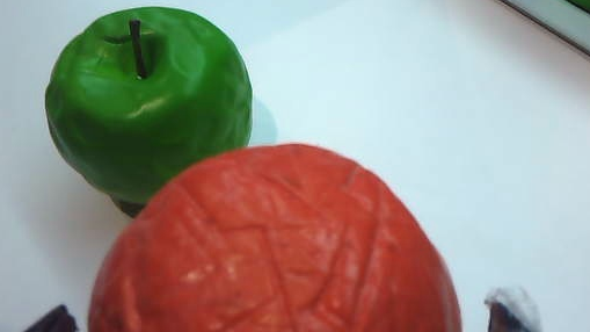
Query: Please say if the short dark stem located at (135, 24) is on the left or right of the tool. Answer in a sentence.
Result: Compared with the jaws, the short dark stem located at (135, 24) is off to the left.
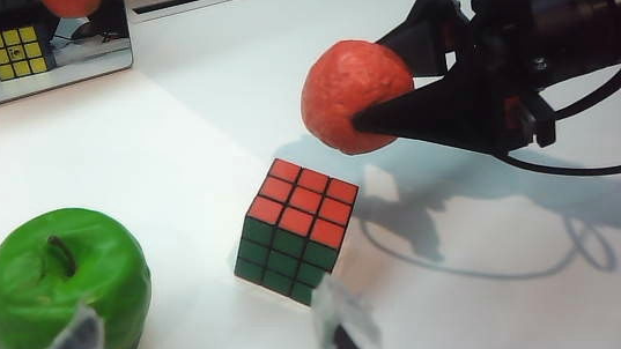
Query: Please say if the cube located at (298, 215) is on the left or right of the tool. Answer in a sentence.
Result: Compared with the jaws, the cube located at (298, 215) is off to the right.
